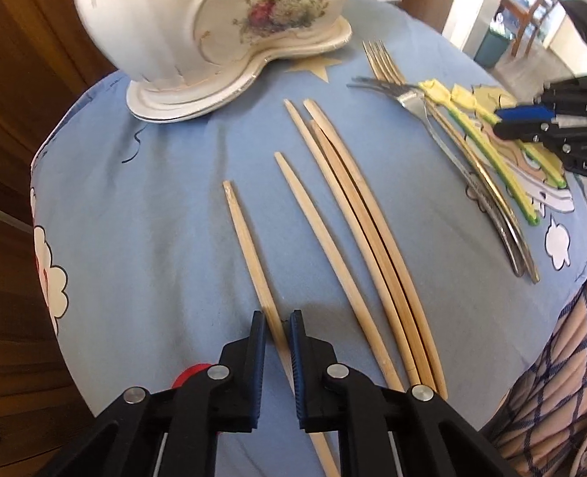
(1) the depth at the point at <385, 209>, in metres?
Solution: Approx. 0.140 m
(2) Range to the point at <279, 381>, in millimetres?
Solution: Approx. 113 mm
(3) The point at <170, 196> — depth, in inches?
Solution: Approx. 5.5 in
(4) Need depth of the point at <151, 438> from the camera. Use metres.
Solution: Approx. 0.052 m
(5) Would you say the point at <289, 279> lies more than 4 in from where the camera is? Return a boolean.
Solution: True
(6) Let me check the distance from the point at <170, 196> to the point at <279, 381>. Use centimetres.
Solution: Approx. 11.3 cm
